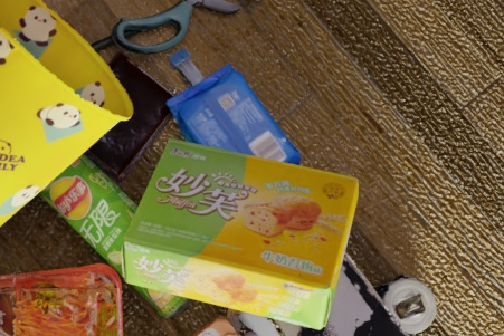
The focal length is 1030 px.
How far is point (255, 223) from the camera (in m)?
1.008
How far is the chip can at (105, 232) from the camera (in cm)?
112.2
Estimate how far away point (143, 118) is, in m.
1.156
